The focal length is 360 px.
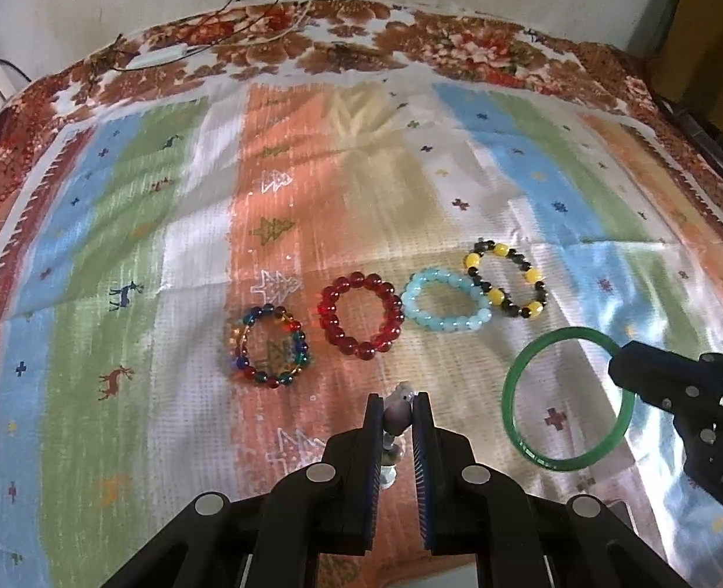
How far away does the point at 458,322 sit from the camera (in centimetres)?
27.8

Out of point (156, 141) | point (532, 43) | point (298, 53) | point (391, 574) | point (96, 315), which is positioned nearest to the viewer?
point (391, 574)

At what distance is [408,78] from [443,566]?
685 millimetres

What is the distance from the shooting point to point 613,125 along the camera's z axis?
24.71 inches

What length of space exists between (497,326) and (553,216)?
0.185 metres

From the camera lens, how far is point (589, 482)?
0.198 metres

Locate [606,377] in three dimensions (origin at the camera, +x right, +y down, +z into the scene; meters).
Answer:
(0.214, 0.071, 0.255)

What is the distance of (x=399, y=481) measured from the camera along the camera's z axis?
8.17 inches

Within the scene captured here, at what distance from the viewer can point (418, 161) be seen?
406 mm

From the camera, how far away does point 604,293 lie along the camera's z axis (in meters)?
0.316

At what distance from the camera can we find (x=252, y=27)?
637 mm

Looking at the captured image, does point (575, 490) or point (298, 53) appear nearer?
point (575, 490)

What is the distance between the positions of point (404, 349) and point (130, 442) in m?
0.218

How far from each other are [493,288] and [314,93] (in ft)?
1.365

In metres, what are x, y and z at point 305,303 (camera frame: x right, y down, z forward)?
(-0.045, 0.007, 0.285)

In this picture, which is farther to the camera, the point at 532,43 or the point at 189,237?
the point at 532,43

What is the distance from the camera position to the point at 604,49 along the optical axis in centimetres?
72.9

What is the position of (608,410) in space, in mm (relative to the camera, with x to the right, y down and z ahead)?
(202, 94, 233)

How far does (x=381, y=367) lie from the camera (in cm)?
25.6

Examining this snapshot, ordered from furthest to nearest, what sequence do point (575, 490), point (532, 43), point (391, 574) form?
point (532, 43), point (575, 490), point (391, 574)

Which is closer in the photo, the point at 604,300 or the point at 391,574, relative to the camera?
the point at 391,574

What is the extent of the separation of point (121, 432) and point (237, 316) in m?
0.131

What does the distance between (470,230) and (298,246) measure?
0.164 meters
